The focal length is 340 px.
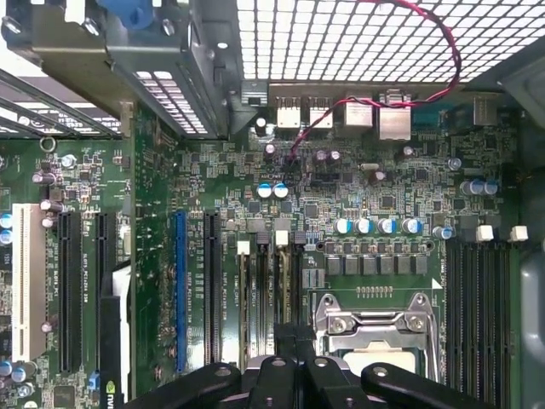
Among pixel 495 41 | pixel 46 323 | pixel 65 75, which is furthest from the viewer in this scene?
pixel 46 323

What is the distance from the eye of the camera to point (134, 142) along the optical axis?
0.421 feet

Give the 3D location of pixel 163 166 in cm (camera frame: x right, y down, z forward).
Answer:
(-5.1, -2.1, 16.2)

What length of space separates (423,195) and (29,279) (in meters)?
0.229

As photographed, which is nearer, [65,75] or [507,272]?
[65,75]

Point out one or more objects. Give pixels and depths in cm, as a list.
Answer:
- motherboard [341,183]: 20.1 cm

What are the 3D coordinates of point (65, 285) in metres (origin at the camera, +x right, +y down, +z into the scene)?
(-0.116, 0.043, 0.189)

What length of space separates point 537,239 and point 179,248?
207 millimetres

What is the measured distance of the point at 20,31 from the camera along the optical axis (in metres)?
0.089

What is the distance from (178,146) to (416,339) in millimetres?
178

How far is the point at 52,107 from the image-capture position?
0.461 ft

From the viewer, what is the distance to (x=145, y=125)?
138 mm

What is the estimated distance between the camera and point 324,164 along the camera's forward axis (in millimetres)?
199

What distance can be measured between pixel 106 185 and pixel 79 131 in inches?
1.28

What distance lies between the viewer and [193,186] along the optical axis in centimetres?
19.8

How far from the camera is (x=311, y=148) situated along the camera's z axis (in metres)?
0.199

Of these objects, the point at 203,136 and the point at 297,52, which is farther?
the point at 203,136

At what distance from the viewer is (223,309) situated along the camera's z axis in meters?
0.197
